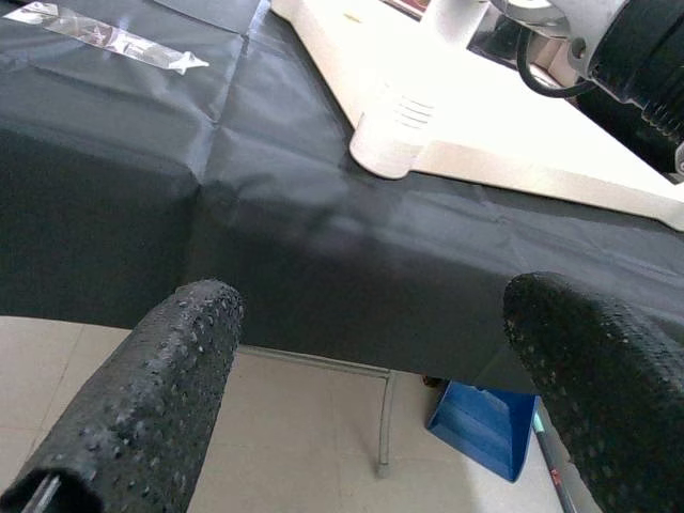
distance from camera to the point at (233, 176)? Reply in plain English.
Looking through the camera, the point at (233, 176) is about 24.4 centimeters away.
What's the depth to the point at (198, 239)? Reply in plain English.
From the viewpoint of this photo, the point at (198, 239) is 23.5 centimeters away.
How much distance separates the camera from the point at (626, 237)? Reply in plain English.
The depth of the point at (626, 237) is 43.2 centimeters.
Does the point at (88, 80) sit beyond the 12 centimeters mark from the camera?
Yes
